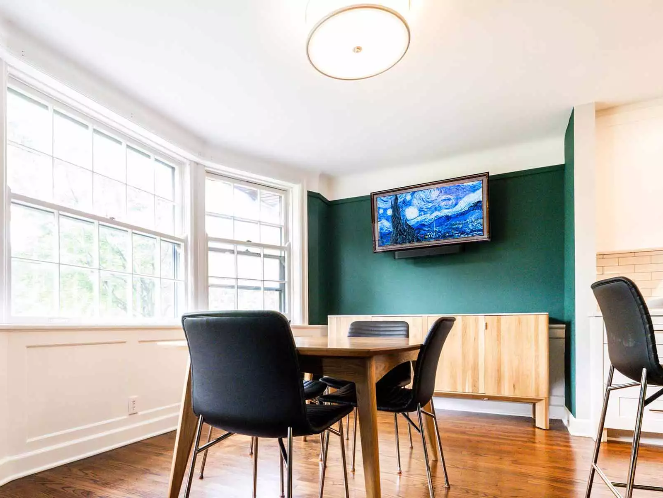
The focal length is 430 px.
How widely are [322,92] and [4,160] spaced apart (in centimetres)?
199

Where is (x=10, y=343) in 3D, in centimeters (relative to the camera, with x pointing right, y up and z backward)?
(-169, -50, -228)

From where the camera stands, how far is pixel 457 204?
415cm

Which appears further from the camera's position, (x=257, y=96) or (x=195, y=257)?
(x=195, y=257)

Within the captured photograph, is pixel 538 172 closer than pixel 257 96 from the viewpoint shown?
No

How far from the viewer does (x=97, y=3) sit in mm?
2162

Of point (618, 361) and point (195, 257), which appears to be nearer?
point (618, 361)

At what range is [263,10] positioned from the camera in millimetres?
2217

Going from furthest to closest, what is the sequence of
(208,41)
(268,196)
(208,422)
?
1. (268,196)
2. (208,41)
3. (208,422)

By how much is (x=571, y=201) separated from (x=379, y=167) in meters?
2.00

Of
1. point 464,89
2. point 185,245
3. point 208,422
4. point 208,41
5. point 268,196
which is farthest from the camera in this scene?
point 268,196

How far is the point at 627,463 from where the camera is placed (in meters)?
2.46

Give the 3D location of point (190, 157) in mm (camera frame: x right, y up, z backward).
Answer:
(-1255, 817, -3839)

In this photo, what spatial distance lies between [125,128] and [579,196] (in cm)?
347

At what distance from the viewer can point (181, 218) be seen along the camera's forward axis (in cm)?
381

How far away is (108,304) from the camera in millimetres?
3047

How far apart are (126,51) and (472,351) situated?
3.35 metres

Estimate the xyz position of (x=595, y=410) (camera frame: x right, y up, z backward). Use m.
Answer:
(1.84, -1.12, -2.99)

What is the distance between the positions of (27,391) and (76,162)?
1479 millimetres

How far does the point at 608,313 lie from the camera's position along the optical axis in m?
1.65

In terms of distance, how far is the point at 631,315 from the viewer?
145cm

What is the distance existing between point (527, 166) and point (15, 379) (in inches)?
168

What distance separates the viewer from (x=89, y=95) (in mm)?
2819
